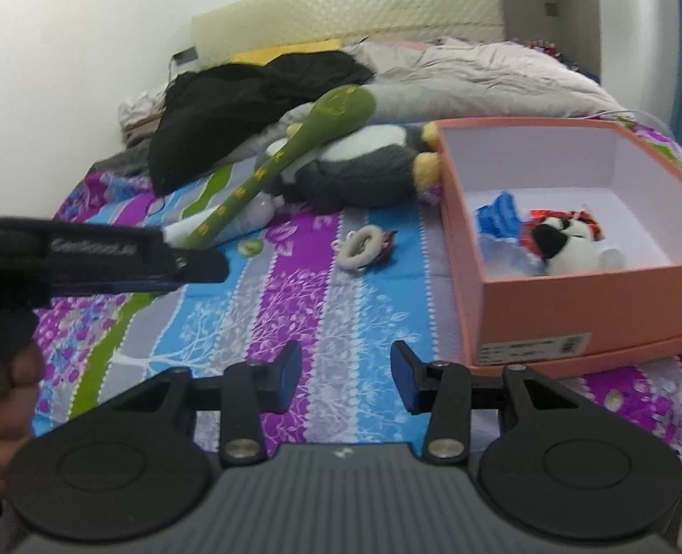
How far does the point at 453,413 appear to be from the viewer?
0.225 feet

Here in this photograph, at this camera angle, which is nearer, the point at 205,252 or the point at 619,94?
the point at 205,252

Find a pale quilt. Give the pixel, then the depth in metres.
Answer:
(494,75), 0.821 metres

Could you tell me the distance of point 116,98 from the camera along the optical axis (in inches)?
59.34

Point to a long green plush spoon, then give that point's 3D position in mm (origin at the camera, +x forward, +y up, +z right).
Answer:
(288,157), at (478, 173, -76)

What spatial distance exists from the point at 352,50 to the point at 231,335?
1048mm

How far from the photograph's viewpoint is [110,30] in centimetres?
131.2

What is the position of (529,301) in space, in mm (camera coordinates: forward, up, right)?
(198, -16, 119)

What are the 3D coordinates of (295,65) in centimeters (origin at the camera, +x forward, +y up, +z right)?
(91.7, 64.6, -14.2)

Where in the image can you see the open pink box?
[461,220]

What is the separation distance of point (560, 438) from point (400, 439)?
21.5cm

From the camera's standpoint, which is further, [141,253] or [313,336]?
[313,336]

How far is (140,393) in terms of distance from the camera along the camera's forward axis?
72mm

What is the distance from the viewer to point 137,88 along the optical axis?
1.666 meters

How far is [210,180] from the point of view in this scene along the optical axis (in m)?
0.695

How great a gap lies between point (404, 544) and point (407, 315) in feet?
1.015

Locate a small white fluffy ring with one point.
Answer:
(363, 246)

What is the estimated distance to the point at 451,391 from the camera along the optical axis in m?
0.079

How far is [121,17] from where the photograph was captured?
4.453 feet

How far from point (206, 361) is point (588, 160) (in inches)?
23.85

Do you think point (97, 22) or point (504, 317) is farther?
point (97, 22)
